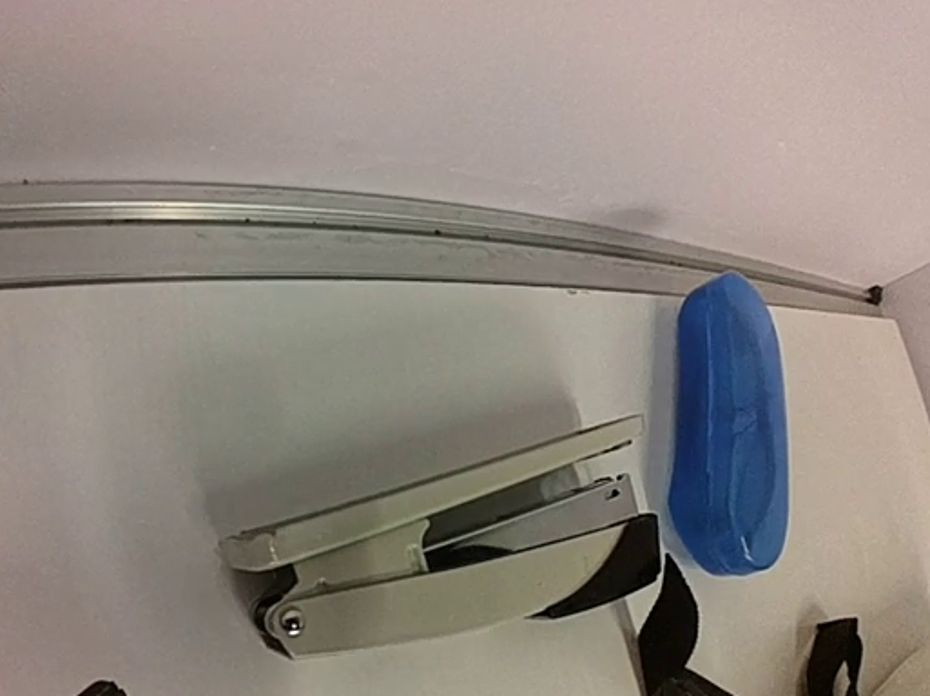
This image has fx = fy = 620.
> If the picture stays fixed, which way must the frame move to put the blue case at (x=729, y=477) in the centre, right or left?
right
> Cropping away the half of the image without the blue case at (x=729, y=477), which half would be kept, left or right?
right
